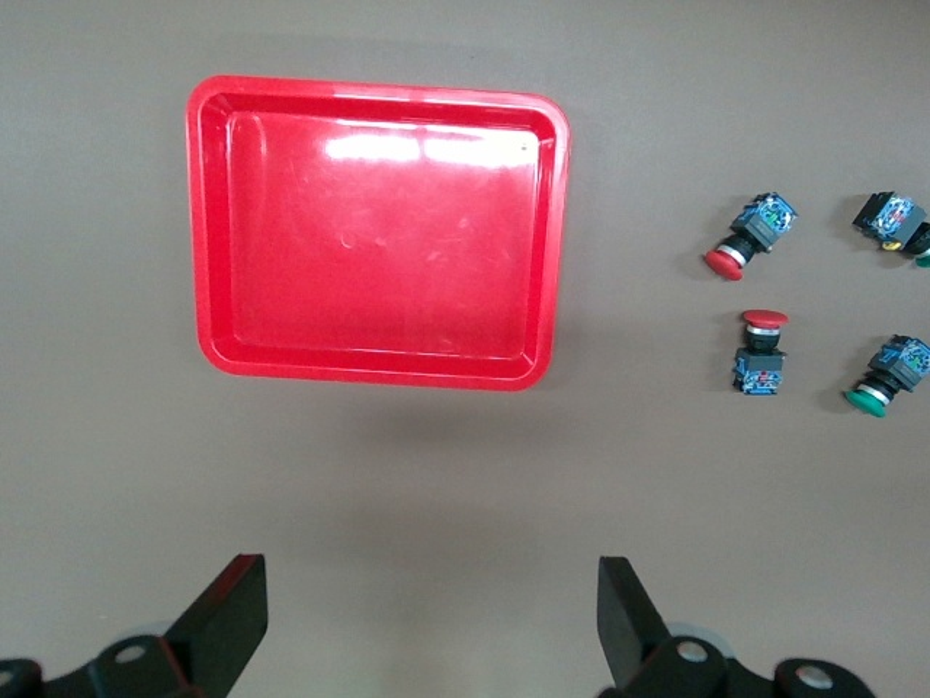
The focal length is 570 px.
Suppose a hand presses on the camera-view right side of the red-capped button at (718, 261) and shoves it sideways; will the red-capped button at (718, 261) go away from the gripper or toward the gripper?
1: away from the gripper
2: toward the gripper
2: toward the gripper
Which of right or left would make the claim 'the red-capped button at (718, 261) isn't on the gripper's ___' the truth, judging by the camera view?
1: left
2: right
1: left
